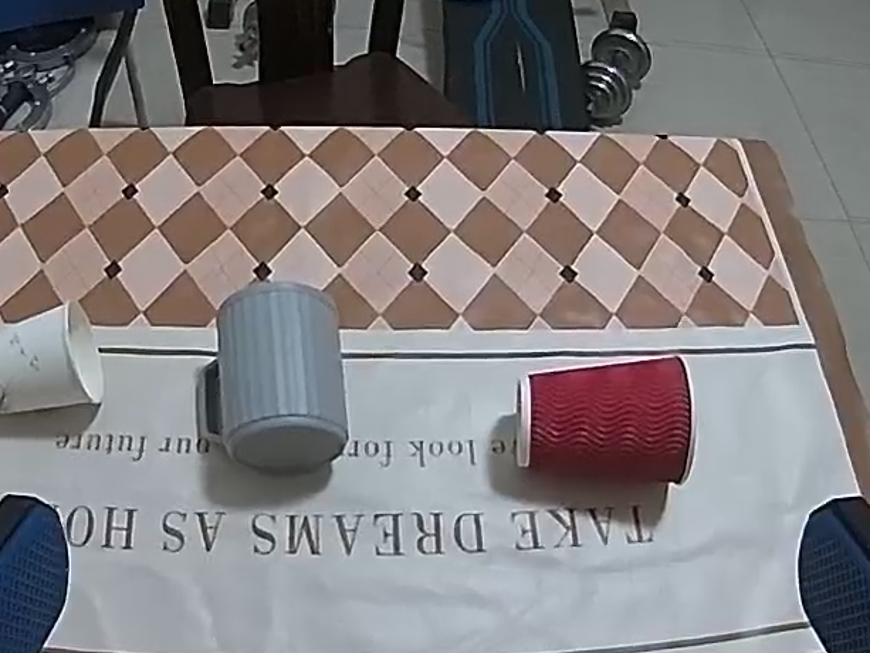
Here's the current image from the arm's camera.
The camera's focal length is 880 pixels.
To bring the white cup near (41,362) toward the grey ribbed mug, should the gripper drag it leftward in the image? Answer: no
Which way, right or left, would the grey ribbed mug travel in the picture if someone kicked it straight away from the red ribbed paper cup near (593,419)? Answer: left
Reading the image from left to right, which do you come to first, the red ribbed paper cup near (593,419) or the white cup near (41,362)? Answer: the white cup
